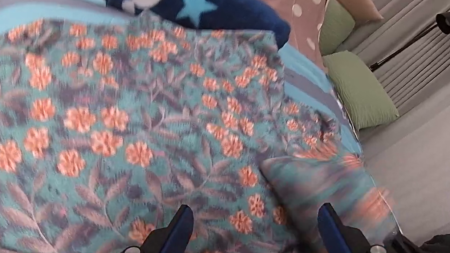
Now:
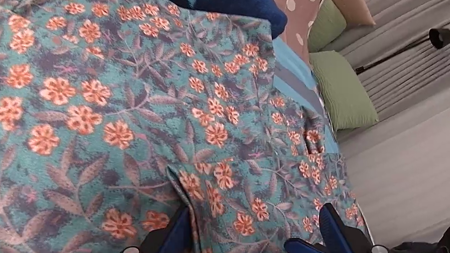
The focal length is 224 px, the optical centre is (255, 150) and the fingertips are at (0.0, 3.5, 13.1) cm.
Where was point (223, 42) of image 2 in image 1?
[231, 58]
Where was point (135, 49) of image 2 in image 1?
[147, 75]
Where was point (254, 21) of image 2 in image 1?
[258, 34]
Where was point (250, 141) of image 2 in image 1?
[265, 150]
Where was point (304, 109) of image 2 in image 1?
[319, 113]
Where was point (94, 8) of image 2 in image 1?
[104, 41]
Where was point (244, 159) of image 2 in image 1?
[261, 167]
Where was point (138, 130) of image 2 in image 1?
[157, 148]
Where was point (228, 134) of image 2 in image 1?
[243, 144]
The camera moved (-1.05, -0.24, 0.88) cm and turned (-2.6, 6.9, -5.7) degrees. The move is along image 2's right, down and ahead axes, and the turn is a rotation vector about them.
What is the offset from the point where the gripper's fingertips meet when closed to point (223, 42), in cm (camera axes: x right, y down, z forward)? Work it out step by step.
Same point in image 1: (231, 58)
Lens distortion: too large to triangulate
Depth ≈ 24.5 cm
Right of the camera ≈ -3.9 cm
Down from the camera ≈ -12.9 cm
From the fingertips = (right, down, depth) − fingertips = (-3.9, -12.9, 24.5) − (0.0, 3.5, 13.1) = (-3.9, -16.4, 11.4) cm
Is that point where the fingertips would close? no
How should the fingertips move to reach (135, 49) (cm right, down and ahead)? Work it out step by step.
Same point in image 1: (147, 75)
Lens distortion: too large to triangulate
Depth ≈ 14.6 cm
Right of the camera ≈ -9.6 cm
Down from the camera ≈ -8.0 cm
From the fingertips = (right, down, depth) − fingertips = (-9.6, -8.0, 14.6) − (0.0, 3.5, 13.1) = (-9.6, -11.5, 1.5) cm
Is that point where the fingertips would close? no
